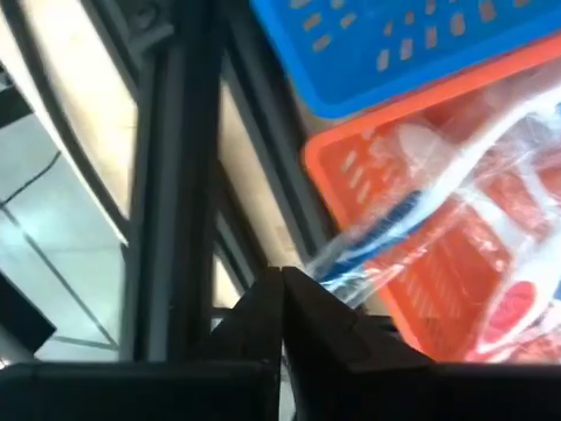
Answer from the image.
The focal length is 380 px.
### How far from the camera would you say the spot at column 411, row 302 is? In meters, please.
0.16

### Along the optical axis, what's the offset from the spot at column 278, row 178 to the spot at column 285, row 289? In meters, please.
-0.09

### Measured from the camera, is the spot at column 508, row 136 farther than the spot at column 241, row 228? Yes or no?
No

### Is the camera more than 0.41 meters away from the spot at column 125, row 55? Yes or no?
No

